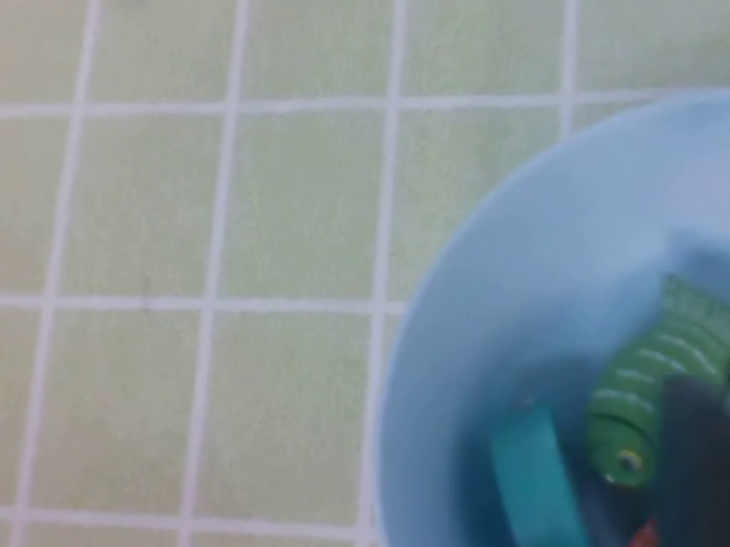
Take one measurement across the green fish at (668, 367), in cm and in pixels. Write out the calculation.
True size ~ 4.0 cm
Edge pixels: (591, 458), (723, 304)
Apparent size = sqrt((723 - 591)**2 + (458 - 304)**2) = 203 px
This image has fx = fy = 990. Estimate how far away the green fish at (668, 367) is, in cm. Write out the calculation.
Distance = focal length * true size / apparent size = 990 * 4.0 / 203 = 19.5 cm
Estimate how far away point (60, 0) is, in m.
0.272
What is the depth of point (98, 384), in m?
0.239
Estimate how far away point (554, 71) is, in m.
0.237
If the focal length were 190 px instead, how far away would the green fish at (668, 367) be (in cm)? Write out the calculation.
Distance = focal length * true size / apparent size = 190 * 4.0 / 203 = 3.7 cm
